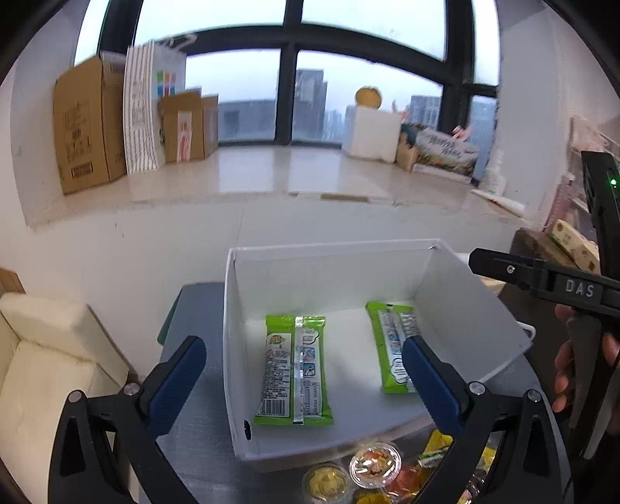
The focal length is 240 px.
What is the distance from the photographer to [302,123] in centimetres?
79.7

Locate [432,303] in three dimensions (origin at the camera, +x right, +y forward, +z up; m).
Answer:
(0.195, 0.328, -0.054)

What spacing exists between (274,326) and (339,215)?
223mm

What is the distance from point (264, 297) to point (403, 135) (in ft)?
2.270

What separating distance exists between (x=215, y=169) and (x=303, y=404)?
0.508 meters

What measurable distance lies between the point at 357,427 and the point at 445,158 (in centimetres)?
81.6

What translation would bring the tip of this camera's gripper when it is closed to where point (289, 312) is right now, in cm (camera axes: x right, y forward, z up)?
(-2.2, 19.0, -2.5)

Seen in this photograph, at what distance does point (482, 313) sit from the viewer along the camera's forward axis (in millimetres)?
230

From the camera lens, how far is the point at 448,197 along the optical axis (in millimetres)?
488

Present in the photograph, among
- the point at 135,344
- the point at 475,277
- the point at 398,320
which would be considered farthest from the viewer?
the point at 135,344

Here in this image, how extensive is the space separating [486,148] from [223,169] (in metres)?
0.939

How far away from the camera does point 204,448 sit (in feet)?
0.563

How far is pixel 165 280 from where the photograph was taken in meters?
0.433

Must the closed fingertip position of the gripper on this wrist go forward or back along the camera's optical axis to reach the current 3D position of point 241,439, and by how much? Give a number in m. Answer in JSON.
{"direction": "back", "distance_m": 0.025}

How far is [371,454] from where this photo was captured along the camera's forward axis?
15.8cm

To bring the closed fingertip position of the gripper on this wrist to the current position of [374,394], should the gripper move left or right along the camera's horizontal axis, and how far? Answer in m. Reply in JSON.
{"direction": "right", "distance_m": 0.080}

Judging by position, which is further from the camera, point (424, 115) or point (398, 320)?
point (424, 115)

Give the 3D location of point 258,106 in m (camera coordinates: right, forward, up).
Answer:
(-0.175, 0.726, 0.604)

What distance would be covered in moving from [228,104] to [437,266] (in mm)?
867

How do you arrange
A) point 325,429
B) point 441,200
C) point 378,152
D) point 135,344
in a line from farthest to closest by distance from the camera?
point 378,152 > point 135,344 > point 441,200 > point 325,429

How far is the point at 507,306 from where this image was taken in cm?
27.2

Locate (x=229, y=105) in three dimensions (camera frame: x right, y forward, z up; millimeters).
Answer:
(-283, 707, 607)

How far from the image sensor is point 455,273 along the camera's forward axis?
278 mm

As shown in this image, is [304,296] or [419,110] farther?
[419,110]

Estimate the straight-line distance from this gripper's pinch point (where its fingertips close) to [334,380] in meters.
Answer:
0.158

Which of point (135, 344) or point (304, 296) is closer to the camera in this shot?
point (304, 296)

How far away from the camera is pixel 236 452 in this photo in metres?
0.096
